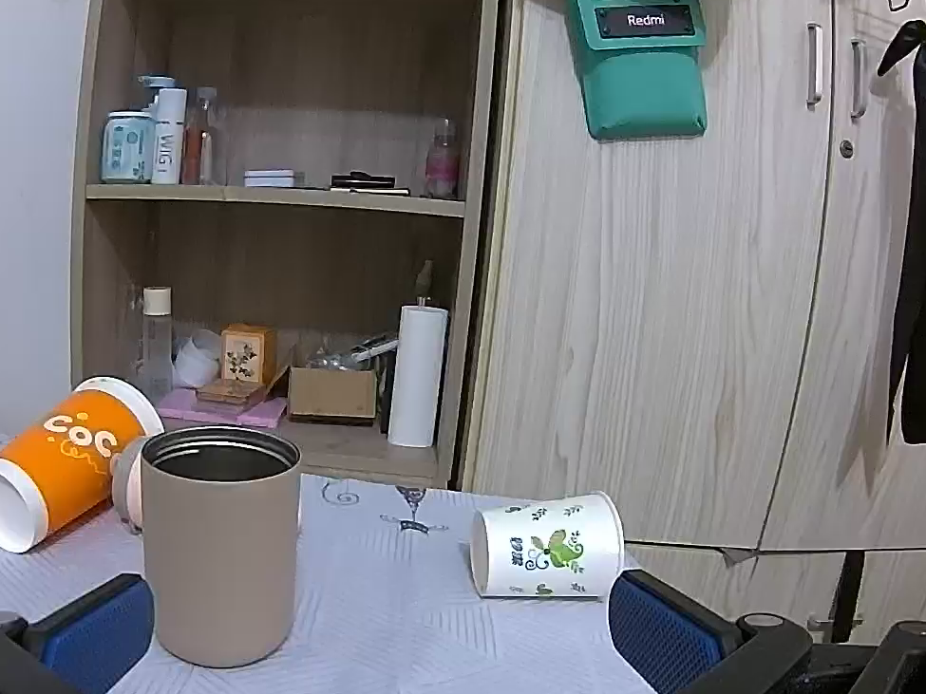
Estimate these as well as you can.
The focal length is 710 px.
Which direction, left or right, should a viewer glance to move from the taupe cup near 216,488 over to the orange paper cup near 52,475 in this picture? left
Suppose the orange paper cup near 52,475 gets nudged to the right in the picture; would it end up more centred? yes
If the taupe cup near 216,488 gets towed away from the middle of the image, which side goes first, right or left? left
